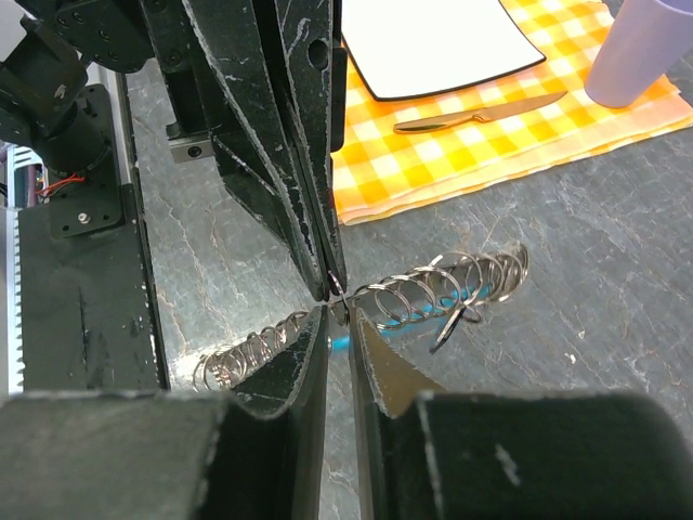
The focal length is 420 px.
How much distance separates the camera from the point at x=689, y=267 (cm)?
41.4 cm
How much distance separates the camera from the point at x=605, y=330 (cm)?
38.8 cm
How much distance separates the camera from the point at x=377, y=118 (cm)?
48.0 cm
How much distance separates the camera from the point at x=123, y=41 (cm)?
23.0 cm
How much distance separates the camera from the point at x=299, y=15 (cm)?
13.1 cm
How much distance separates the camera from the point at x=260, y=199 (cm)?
17.7 cm
